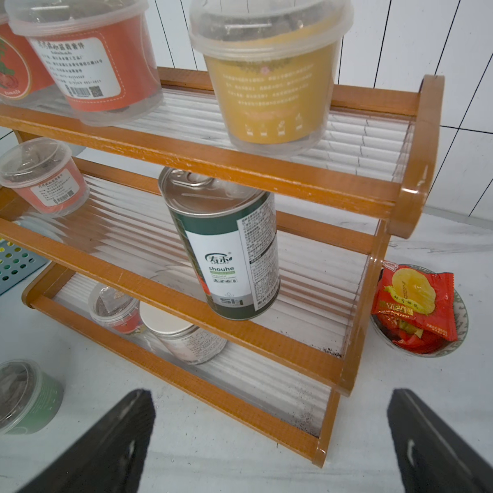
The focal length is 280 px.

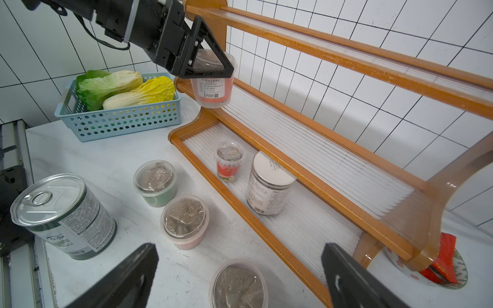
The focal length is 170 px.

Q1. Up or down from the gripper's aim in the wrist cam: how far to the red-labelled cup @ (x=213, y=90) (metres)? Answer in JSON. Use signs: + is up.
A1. {"up_m": 0.048}

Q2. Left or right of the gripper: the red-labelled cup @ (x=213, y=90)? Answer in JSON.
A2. {"estimate": "left"}

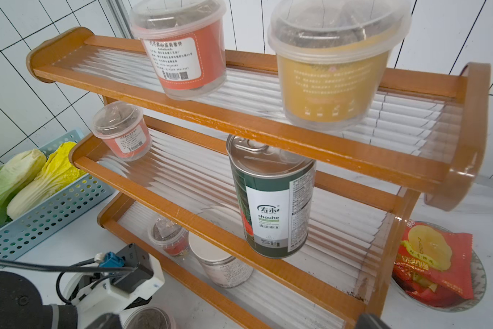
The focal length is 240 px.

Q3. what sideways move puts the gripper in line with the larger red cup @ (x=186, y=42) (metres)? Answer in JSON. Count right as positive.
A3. {"right_m": -0.042}

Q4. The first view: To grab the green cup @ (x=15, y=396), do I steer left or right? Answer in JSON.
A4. {"estimate": "left"}

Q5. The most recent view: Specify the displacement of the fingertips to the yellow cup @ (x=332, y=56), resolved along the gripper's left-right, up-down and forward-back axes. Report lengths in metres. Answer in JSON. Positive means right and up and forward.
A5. {"right_m": 0.049, "up_m": 0.088, "forward_m": 0.083}

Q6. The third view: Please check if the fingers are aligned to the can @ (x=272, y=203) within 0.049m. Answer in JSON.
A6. {"estimate": true}

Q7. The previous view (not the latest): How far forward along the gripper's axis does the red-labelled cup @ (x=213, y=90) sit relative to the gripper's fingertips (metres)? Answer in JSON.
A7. {"estimate_m": 0.241}

